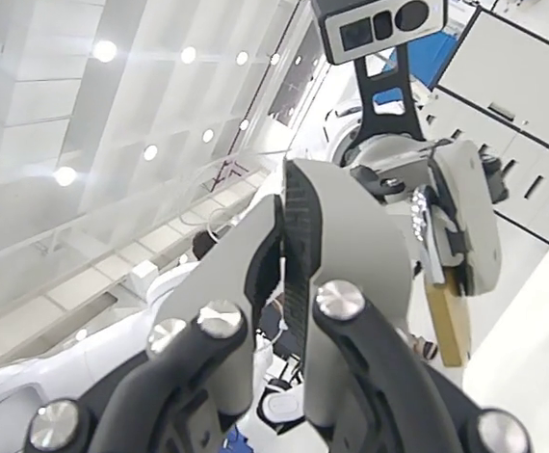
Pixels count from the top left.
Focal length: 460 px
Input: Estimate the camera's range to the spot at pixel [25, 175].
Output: 410.6 cm.
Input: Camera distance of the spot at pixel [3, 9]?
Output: 309.0 cm.
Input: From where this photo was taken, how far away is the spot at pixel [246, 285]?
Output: 9.8 cm.
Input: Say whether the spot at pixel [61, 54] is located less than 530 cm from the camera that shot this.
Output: Yes.
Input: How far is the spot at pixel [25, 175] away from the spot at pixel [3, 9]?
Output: 153.0 cm.
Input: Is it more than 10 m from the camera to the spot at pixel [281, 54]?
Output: No.
